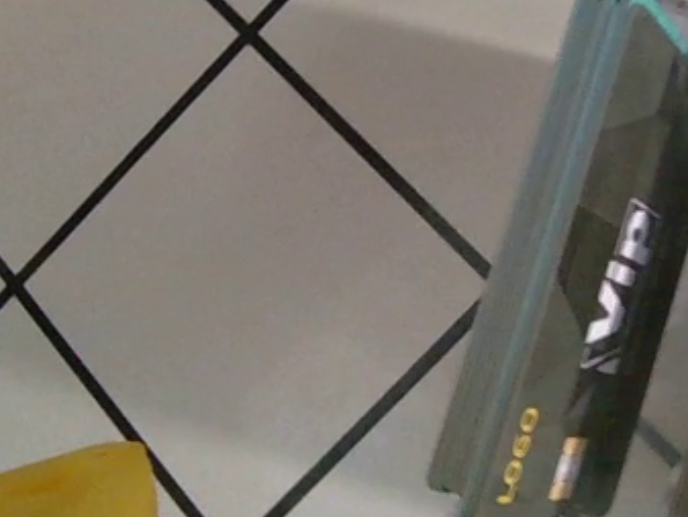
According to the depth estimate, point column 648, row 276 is 145 millimeters from the camera.
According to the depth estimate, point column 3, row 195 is 248 millimeters from the camera.
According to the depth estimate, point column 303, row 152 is 219 millimeters from the camera.
